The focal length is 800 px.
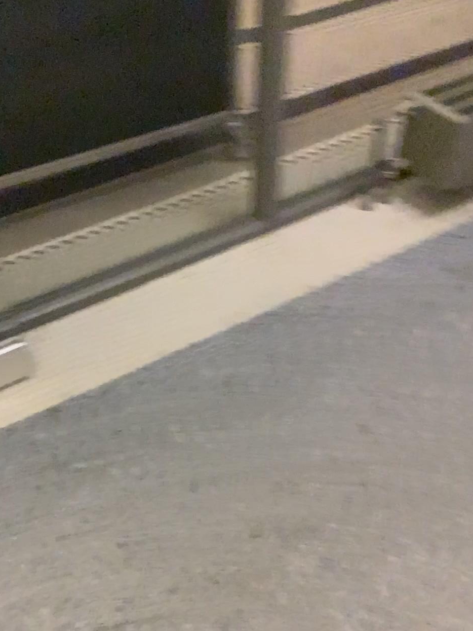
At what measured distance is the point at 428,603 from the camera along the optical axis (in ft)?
4.69

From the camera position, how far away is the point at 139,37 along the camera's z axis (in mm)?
2116

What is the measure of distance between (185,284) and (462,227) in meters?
0.80

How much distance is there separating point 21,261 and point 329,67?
1492 mm

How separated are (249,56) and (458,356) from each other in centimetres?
104

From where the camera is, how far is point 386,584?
1.46 metres

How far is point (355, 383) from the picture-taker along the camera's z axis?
183 cm

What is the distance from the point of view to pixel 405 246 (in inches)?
87.4

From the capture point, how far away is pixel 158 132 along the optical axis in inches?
91.5

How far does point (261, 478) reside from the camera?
1.63m

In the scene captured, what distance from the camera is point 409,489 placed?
5.29ft

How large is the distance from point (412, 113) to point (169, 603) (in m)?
1.80

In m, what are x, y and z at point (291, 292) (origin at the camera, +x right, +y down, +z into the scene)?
(0.14, -0.06, 2.07)

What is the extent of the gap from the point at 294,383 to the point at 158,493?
42 cm

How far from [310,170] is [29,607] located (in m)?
1.59

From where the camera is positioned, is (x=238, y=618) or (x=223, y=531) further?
(x=223, y=531)

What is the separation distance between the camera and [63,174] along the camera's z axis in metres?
2.46

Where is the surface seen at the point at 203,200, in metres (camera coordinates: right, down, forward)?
(-0.10, -0.34, 2.41)

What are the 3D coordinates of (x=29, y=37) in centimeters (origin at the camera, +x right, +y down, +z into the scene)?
(-51, -68, 198)
